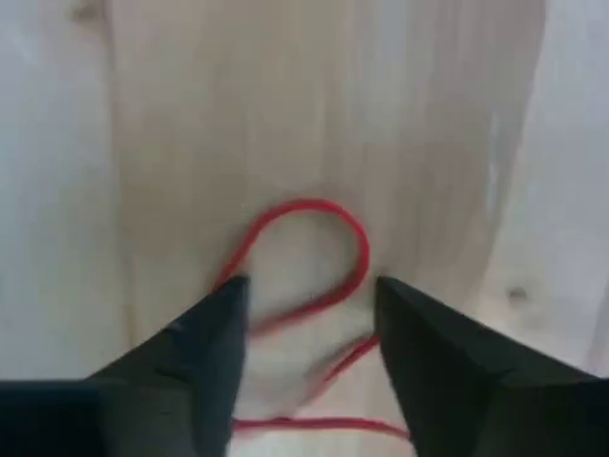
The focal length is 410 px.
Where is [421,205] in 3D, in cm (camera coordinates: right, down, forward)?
(2.5, -0.5, 9.2)

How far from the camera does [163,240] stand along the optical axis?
0.307 ft

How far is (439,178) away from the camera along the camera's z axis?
0.090 meters

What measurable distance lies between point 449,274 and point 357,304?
0.023m

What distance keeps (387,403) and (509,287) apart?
0.045 meters

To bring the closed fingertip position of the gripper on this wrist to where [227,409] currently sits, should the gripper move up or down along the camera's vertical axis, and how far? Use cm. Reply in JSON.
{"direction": "down", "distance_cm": 1.8}

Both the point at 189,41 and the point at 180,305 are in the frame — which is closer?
the point at 189,41

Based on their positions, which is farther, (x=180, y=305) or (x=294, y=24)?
(x=180, y=305)

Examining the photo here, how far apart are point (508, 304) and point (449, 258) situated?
20 mm

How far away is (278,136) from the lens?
8.5 cm

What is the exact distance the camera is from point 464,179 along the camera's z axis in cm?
9.0

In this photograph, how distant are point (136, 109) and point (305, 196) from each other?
3.9 centimetres

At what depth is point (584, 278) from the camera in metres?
0.100

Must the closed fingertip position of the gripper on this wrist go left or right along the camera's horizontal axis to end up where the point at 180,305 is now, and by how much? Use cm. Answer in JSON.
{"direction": "left", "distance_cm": 3.4}

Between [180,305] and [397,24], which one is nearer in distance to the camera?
[397,24]

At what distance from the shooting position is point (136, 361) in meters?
0.060

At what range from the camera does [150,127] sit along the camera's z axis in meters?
0.083

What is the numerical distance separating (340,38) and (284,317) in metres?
0.064

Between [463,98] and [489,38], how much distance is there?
0.011 m

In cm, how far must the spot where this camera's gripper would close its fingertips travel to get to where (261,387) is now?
3.0

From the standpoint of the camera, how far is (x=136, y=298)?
10.0 centimetres

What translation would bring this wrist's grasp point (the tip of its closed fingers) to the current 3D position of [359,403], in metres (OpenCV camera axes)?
(0.011, 0.030, 0.005)

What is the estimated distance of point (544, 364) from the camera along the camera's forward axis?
2.63 inches

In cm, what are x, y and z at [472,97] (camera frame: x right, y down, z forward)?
(3.3, -2.6, 8.3)

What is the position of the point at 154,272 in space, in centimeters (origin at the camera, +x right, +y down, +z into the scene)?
(-3.6, 1.0, 9.7)
